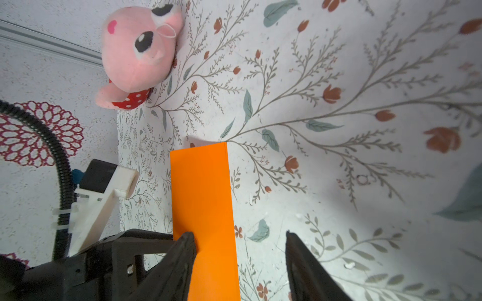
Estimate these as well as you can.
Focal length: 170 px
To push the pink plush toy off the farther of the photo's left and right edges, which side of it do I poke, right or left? left
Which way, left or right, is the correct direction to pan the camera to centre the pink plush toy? left
